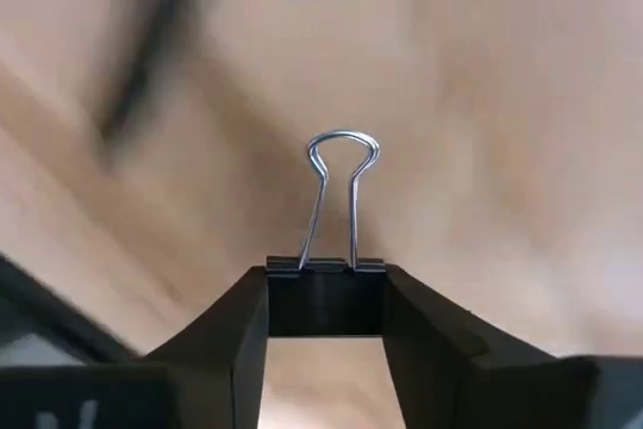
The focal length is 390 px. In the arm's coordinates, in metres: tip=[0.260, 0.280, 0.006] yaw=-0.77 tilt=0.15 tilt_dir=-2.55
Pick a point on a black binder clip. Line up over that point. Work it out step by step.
Black binder clip: at (325, 296)
Going straight down, the gripper lands at: (325, 282)
Gap right in the picture: about -0.001 m
Gap up in the picture: about 0.004 m
Picture right, in the arm's axes = (cos(yaw), sin(yaw)) = (cos(-0.77), sin(-0.77)) = (0.718, -0.696)
Picture up, in the arm's axes = (-sin(yaw), cos(yaw)) = (0.696, 0.718)
Move = gap right * picture right + gap up * picture up = -0.001 * (0.718, -0.696) + 0.004 * (0.696, 0.718) = (0.002, 0.004) m
Goal = tip + move = (0.260, 0.280) + (0.002, 0.004) = (0.262, 0.284) m
Length of the move = sqrt(0.002^2 + 0.004^2) = 0.004 m
Lined up already (within 0.02 m)? 0.004 < 0.02, so yes
